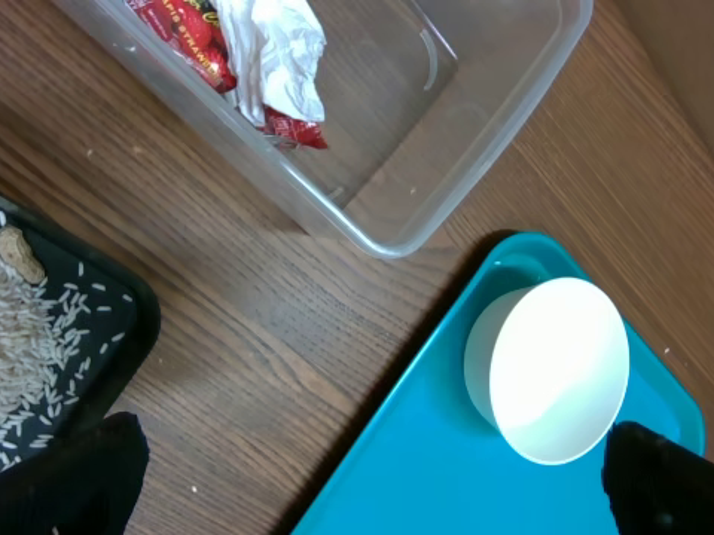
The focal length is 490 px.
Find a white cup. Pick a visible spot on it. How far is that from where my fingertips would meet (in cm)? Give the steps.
Where the fingertips would meet: at (371, 439), depth ≈ 9.5 cm
White cup: at (548, 344), depth ≈ 34.3 cm
Forward = object depth − fingertip depth = 34.3 − 9.5 = 24.8 cm
Right of the fingertips ≈ 12.3 cm
Down from the fingertips ≈ 2.0 cm
Distance = √(forward² + right² + down²) = √(24.8² + 12.3² + 2.0²) = 27.8 cm
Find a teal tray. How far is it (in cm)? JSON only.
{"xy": [432, 476], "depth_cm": 32.5}
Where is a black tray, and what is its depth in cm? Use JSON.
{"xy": [63, 251], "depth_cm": 22.8}
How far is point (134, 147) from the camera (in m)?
0.244
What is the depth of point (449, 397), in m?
0.329
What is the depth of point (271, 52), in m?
0.227
